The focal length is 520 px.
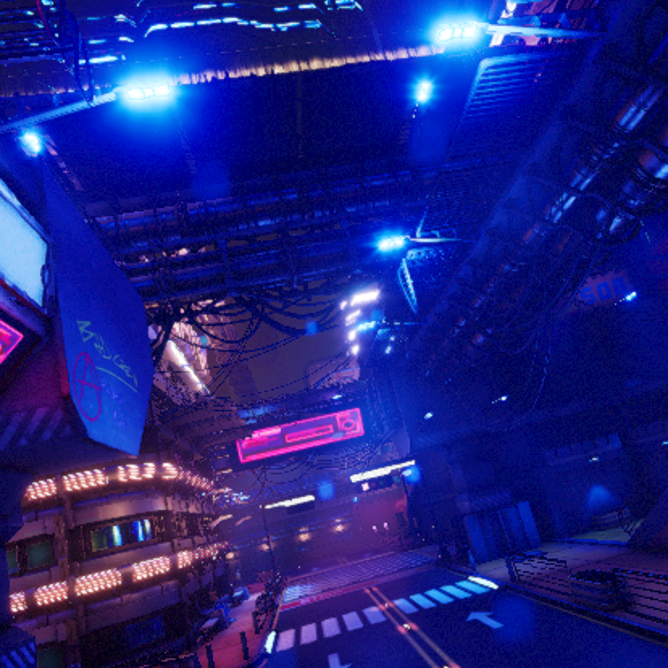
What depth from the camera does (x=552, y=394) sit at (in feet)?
105

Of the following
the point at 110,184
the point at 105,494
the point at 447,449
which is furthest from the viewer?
the point at 447,449

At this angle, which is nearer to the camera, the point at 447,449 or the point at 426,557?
the point at 447,449

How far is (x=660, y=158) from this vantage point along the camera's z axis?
40.0 feet

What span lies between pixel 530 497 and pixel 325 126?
79.9 ft

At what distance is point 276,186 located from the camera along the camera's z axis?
2223cm

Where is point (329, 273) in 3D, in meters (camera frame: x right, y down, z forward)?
(-0.11, -2.38, 21.81)

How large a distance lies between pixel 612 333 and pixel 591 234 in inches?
844

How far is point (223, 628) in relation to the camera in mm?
27716

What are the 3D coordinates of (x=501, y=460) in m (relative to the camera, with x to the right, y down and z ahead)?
(10.85, 8.28, 32.24)

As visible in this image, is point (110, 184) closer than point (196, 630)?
Yes

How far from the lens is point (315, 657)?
18.1m

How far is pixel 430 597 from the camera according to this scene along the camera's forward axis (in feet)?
76.5

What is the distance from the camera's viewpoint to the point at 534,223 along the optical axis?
49.5 ft

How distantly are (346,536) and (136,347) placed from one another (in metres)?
60.1

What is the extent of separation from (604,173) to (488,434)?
2087cm

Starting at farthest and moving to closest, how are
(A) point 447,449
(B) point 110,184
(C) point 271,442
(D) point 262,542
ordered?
(D) point 262,542
(C) point 271,442
(A) point 447,449
(B) point 110,184

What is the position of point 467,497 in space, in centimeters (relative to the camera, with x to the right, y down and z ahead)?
(811, 1000, 3004)

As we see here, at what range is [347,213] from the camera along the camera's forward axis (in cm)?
2196

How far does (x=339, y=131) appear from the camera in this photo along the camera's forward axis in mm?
21525

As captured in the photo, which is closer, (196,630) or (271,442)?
(196,630)

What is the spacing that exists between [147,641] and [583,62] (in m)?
27.7

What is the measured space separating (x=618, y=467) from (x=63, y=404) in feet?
103
